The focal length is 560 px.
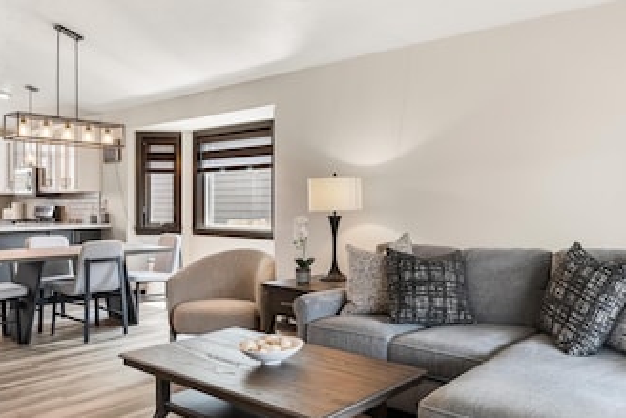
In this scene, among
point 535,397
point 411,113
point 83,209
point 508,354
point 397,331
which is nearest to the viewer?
point 535,397

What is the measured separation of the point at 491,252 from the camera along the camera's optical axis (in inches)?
132

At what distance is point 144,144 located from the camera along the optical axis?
24.4 ft

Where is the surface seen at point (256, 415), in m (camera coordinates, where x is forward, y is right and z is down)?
(2.64, -0.24, 0.93)

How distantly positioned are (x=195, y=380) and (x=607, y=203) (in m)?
2.42

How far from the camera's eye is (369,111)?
4.39 metres

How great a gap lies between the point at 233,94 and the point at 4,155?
4631 mm

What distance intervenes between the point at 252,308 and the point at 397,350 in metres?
1.67

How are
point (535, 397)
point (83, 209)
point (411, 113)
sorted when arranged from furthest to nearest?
point (83, 209) > point (411, 113) > point (535, 397)

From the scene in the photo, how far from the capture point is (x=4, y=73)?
22.4 feet

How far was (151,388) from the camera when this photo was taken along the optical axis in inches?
151

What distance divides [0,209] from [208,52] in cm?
650

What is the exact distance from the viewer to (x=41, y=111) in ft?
26.3

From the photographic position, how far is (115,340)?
520 centimetres

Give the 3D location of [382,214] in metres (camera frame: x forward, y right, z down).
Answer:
(4.34, 0.56, 0.04)

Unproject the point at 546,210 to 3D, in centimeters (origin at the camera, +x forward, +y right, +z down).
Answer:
(335, 148, 1)

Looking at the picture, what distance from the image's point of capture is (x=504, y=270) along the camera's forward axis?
3.23 metres

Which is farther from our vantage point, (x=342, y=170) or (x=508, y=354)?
(x=342, y=170)

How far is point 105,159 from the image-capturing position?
7.89m

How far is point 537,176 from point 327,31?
189 cm

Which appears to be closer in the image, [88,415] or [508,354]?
[508,354]

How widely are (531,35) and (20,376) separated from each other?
419 cm
